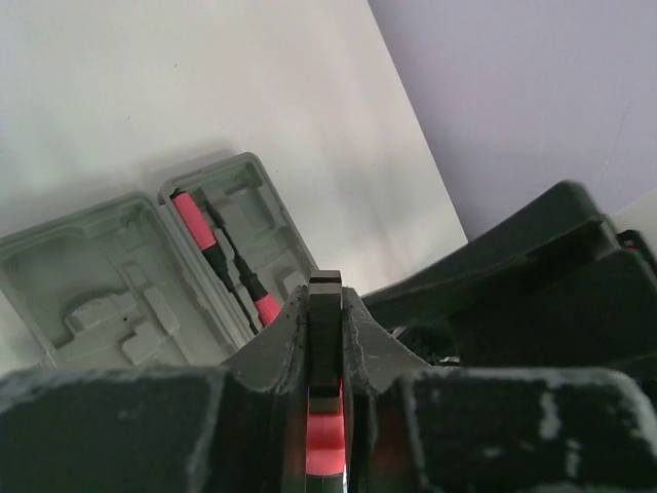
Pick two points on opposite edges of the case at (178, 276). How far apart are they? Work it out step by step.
Real size: about 25.2 cm
Edge pixels: (30, 329), (299, 234)
Size in pixels = sqrt((299 - 30)^2 + (329 - 234)^2) = 285 px
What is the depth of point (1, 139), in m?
0.291
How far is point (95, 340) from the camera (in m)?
0.291
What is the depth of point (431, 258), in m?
0.668
